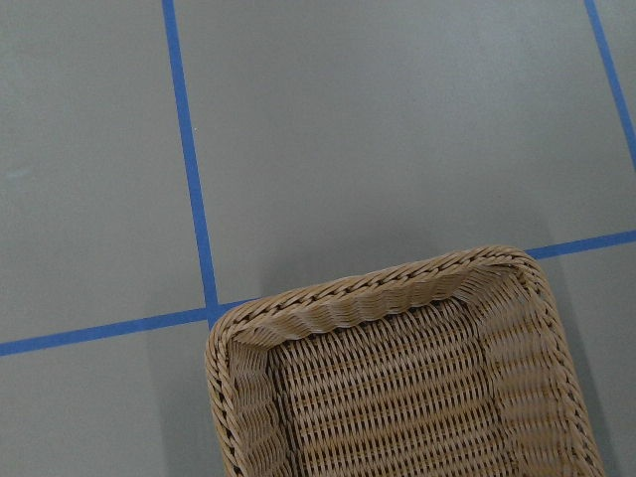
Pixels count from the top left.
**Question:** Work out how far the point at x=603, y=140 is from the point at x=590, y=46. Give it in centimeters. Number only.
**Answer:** 9.7

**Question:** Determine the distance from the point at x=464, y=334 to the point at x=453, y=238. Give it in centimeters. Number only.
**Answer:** 8.3

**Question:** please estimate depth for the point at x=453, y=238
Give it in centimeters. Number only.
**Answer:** 40.2

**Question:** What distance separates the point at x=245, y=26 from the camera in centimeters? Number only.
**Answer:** 42.5

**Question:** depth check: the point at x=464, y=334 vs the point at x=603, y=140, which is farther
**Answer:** point at x=603, y=140

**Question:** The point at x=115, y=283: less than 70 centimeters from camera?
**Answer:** Yes.

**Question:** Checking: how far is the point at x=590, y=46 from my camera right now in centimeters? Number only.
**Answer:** 44.6

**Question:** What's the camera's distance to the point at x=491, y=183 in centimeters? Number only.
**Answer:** 41.4

